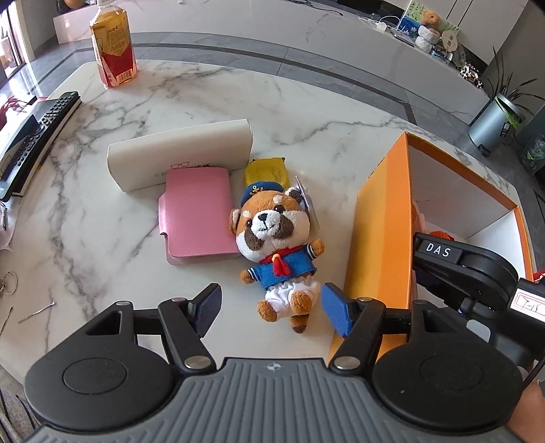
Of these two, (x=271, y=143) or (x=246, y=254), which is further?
(x=271, y=143)

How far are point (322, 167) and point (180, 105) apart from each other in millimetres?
223

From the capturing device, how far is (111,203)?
24.3 centimetres

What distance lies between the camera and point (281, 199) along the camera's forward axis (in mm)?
214

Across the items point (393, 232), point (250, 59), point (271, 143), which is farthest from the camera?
point (250, 59)

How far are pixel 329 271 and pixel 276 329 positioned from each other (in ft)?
0.260

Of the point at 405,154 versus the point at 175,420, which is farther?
the point at 405,154

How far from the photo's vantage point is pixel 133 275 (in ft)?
0.711

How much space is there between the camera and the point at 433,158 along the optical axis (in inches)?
8.45

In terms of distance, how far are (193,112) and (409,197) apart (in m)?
0.295

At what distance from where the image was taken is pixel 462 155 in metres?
0.412

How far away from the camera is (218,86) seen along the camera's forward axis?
35.5 cm

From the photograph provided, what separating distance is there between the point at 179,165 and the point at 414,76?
1.570 meters

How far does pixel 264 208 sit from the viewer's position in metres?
0.210

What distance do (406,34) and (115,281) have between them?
1779 millimetres

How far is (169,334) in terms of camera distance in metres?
0.072

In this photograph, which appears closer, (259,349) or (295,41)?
(259,349)

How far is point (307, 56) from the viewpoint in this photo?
1.195 metres

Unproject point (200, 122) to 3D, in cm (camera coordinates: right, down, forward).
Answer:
(-9.7, -14.2, 31.3)

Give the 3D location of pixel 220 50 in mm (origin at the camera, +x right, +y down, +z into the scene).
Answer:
(-275, -940, 1099)

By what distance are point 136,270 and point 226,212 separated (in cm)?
10.6

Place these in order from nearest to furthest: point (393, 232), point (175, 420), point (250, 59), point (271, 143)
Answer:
point (175, 420)
point (393, 232)
point (271, 143)
point (250, 59)

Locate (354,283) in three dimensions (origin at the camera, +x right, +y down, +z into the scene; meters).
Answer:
(0.076, 0.052, 0.225)
